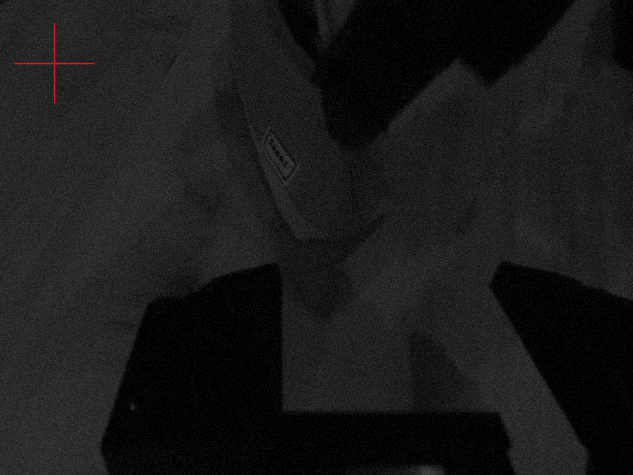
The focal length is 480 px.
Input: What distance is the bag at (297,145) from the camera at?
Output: 30.5 centimetres.
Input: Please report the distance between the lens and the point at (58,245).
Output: 31.1 centimetres.
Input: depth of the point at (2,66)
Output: 37.4 centimetres.
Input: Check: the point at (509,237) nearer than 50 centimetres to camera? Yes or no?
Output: Yes.
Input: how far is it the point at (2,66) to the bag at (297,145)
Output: 26.6 centimetres.
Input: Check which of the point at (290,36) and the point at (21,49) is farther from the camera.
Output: The point at (21,49).
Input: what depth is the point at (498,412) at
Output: 30.7 centimetres.
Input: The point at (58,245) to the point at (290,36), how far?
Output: 20.5 centimetres.
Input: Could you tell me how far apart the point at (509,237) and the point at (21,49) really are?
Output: 41.8 centimetres.
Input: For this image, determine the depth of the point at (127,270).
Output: 31.0 centimetres.
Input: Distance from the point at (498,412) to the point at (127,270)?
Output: 25.4 centimetres.
